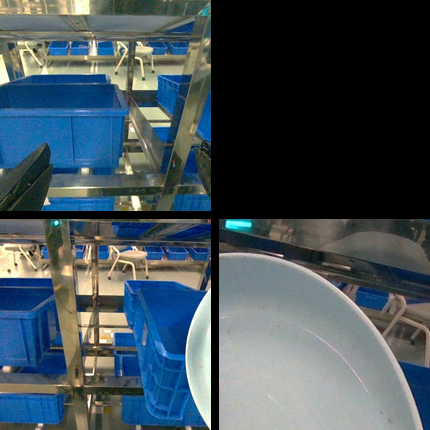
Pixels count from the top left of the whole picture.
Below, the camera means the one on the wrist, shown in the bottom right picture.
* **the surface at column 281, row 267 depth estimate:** 12.8 cm.
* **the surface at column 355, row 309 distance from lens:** 10.8 cm.
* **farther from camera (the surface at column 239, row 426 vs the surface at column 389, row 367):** The surface at column 239, row 426.
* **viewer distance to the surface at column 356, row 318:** 10.9 cm.
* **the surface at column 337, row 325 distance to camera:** 12.0 cm.
